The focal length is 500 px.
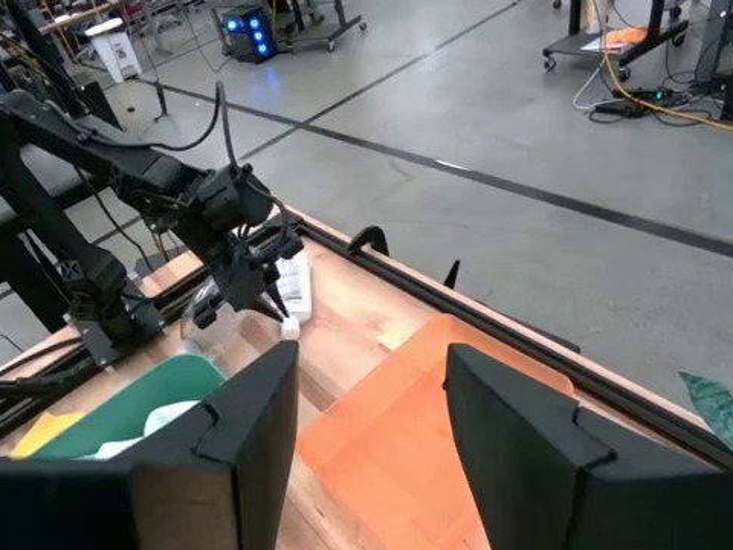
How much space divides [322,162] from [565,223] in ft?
5.145

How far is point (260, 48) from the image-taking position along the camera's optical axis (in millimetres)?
5259

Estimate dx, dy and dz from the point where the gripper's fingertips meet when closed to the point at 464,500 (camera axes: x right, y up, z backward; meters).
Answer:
(0.100, -0.216, -0.418)

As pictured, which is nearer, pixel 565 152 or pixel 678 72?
pixel 565 152

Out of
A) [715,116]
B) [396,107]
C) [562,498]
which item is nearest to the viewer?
[562,498]

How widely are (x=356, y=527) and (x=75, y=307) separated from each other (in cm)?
53.1

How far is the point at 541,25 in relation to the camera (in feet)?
13.821

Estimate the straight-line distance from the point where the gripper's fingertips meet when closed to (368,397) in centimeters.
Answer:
50.9

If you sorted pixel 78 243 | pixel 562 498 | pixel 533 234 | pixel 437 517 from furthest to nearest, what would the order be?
pixel 533 234 > pixel 78 243 > pixel 437 517 > pixel 562 498

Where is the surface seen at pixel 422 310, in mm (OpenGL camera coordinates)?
(80, -53, -747)

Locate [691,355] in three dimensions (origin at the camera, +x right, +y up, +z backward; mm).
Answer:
(1000, -248, -1617)

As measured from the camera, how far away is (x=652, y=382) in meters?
1.566

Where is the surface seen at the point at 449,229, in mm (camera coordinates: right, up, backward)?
(382, 211, -2372)

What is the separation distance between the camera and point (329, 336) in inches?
29.33

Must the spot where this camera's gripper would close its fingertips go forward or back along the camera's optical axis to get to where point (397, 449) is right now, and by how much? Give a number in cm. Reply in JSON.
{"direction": "forward", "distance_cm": 47.5}

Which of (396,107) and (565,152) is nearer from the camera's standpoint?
(565,152)

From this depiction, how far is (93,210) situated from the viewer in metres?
3.279

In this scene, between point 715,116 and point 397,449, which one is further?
point 715,116

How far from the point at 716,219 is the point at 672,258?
0.997ft

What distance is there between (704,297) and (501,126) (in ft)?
5.348

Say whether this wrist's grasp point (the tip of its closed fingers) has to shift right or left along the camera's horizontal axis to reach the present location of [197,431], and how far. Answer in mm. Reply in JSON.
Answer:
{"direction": "left", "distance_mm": 24}

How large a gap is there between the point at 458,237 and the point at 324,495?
1.855 metres

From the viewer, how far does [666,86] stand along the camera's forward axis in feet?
9.588

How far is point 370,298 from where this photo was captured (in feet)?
2.590

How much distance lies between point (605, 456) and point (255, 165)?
3481 mm

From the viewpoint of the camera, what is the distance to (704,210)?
2.116 m

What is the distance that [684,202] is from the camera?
2182 mm
